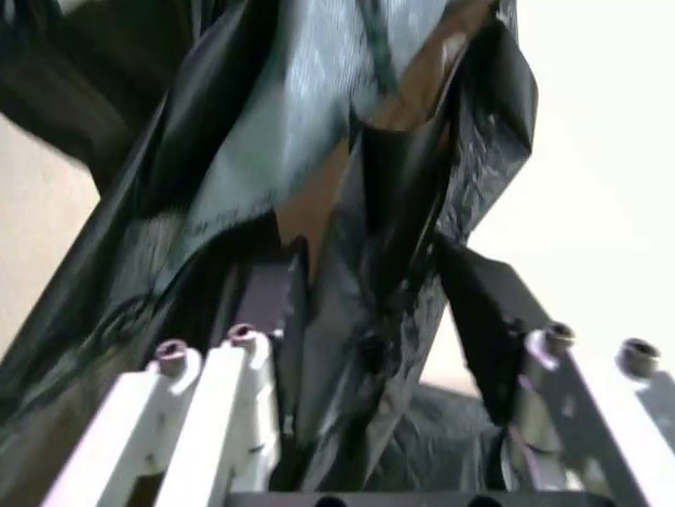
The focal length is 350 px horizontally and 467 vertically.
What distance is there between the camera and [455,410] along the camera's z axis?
0.332m

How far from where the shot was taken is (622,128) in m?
0.457

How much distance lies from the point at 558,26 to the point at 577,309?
0.309 metres

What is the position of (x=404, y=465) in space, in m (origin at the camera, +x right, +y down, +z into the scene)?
(0.059, 0.141, 0.309)

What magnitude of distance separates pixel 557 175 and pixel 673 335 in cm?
17.9

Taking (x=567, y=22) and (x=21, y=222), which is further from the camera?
(x=567, y=22)

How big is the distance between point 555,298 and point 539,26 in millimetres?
297

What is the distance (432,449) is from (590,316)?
0.740 feet

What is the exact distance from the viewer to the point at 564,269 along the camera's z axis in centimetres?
40.4

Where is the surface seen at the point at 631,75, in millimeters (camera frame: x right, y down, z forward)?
(402, -183, 481)

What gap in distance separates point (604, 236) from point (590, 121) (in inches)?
4.75

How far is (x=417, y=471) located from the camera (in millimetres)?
309

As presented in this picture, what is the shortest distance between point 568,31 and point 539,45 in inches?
2.05

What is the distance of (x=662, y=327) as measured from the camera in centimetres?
39.2

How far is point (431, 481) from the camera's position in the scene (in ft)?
1.015

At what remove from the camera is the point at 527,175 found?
1.414 feet

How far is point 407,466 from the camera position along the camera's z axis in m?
0.309

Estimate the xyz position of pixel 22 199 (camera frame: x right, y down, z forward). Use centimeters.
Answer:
(-35.2, -4.5, 38.5)

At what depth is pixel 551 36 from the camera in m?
0.490
